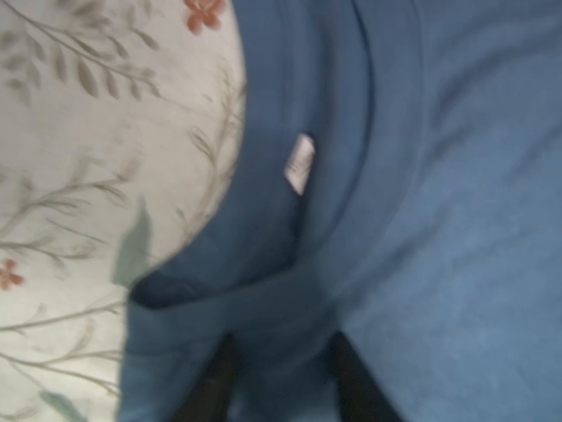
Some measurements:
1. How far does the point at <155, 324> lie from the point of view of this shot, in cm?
Somewhere near 9.4 cm.
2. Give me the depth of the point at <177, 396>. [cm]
Roughly 9.5 cm.
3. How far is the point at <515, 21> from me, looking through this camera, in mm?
Roughly 90 mm.
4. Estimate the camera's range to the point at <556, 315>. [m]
About 0.095 m from the camera.
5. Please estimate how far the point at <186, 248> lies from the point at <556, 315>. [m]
About 0.152 m apart.
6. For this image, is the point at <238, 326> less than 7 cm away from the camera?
No.
